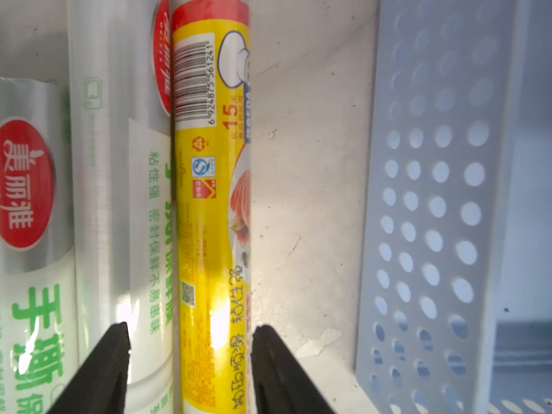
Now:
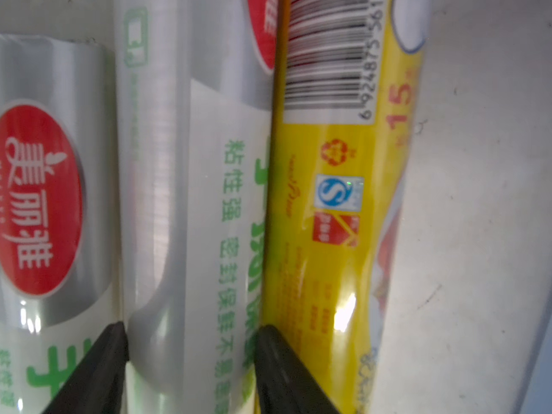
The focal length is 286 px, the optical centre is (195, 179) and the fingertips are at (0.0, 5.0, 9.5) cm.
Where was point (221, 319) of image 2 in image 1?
[151, 261]
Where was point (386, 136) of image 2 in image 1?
[224, 133]
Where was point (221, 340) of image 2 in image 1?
[152, 276]
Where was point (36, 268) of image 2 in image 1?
[22, 228]
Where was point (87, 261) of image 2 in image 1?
[55, 228]
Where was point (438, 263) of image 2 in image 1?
[296, 222]
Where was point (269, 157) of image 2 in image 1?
[171, 160]
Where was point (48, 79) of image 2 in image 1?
[30, 104]
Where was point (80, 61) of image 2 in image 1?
[49, 94]
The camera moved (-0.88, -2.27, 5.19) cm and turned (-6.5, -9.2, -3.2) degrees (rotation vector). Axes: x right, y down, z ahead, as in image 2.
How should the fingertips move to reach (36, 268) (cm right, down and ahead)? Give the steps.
In image 1: (22, 228)
Lens distortion: small
Corrected for the turn = (22, 228) rotated by (6.5, 9.2, 3.2) degrees = (80, 185)
Parallax in y = 185 − 268 = -83 px
Pixels from centre = 185 − 179 = 6 px
Depth = (focal length × move down − pixels from centre × move ahead) / parallax = (286 × (-2.27) − 6 × 5.19) / (-83) = (-649.22 − 31.14) / (-83) = -680.36 / (-83) = 8.2 cm
Right of the camera ≈ -4.6 cm
Down from the camera ≈ 2.4 cm
From the fingertips = (right, down, depth) − fingertips = (-4.6, 2.4, 8.2) − (0.0, 5.0, 9.5) = (-4.6, -2.6, -1.3) cm
Between the fingers? no
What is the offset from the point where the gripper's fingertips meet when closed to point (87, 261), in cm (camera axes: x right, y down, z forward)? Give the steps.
In image 1: (55, 228)
Lens distortion: small
Corrected for the turn = (55, 228) rotated by (6.5, 9.2, 3.2) degrees = (108, 187)
Parallax in y = 187 − 261 = -74 px
Pixels from centre = 187 − 179 = 8 px
Depth = (focal length × move down − pixels from centre × move ahead) / parallax = (286 × (-2.27) − 8 × 5.19) / (-74) = (-649.22 − 41.52) / (-74) = -690.74 / (-74) = 9.3 cm
Right of the camera ≈ -3.5 cm
Down from the camera ≈ 2.5 cm
From the fingertips = (right, down, depth) − fingertips = (-3.5, 2.5, 9.3) − (0.0, 5.0, 9.5) = (-3.5, -2.5, -0.2) cm
Between the fingers? no
